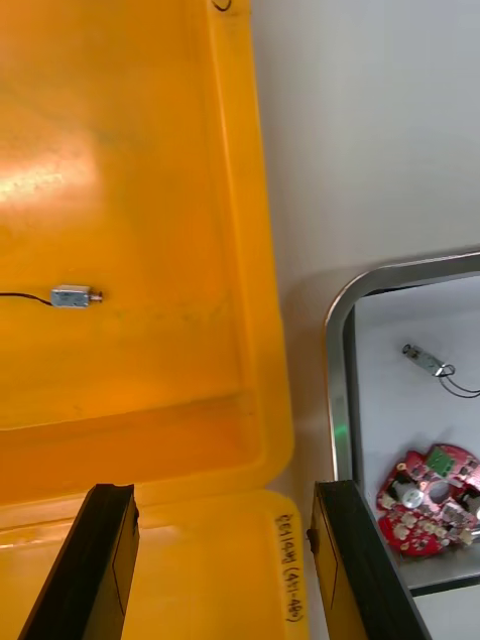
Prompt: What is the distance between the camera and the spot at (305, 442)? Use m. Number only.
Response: 0.286

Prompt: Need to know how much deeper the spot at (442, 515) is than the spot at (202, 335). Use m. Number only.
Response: 0.054

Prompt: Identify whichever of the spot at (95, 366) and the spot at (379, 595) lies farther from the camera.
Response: spot at (95, 366)

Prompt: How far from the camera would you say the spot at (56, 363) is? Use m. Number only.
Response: 0.246

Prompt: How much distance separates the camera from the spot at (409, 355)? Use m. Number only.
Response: 0.265

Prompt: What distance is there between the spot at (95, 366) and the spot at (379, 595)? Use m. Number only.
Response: 0.214

